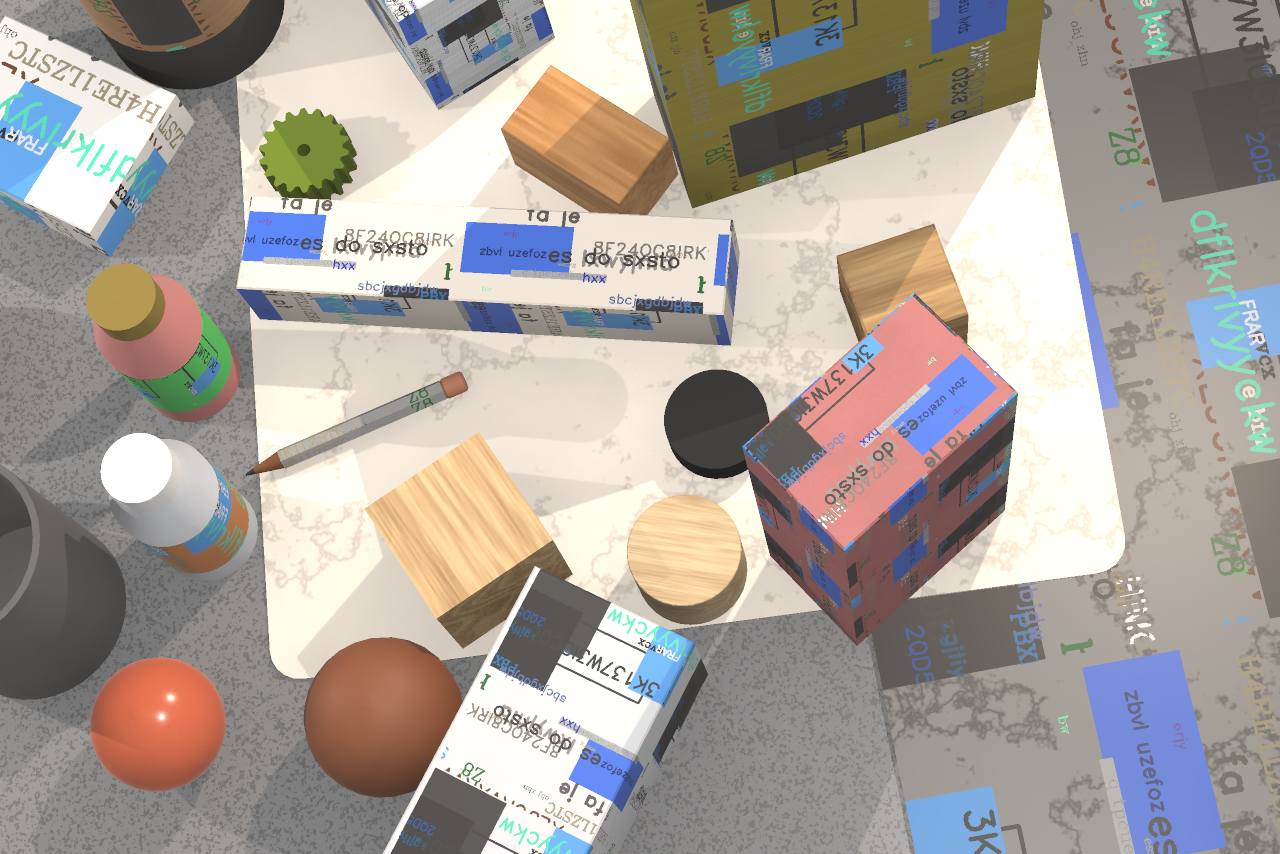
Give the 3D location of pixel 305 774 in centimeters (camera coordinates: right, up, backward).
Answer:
(-14.5, -15.0, -100.7)

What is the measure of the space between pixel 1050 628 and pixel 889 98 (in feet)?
2.532

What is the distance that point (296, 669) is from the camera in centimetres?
102.0

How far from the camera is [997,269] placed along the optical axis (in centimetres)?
103.8

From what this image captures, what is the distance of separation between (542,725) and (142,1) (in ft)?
1.215

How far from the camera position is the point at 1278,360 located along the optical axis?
1.748 m

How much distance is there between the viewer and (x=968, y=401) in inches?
33.60

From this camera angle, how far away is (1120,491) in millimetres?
1731

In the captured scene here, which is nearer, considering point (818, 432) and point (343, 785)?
point (818, 432)

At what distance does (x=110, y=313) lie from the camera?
3.193 feet

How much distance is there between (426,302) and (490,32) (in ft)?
0.433

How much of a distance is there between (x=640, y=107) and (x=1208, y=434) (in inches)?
31.25

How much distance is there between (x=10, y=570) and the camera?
1.047 meters

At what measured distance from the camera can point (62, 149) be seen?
1079 millimetres

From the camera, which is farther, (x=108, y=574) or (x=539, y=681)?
(x=108, y=574)

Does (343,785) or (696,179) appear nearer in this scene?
(343,785)

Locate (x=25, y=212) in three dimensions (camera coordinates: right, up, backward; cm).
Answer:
(-28.9, 10.1, -109.7)
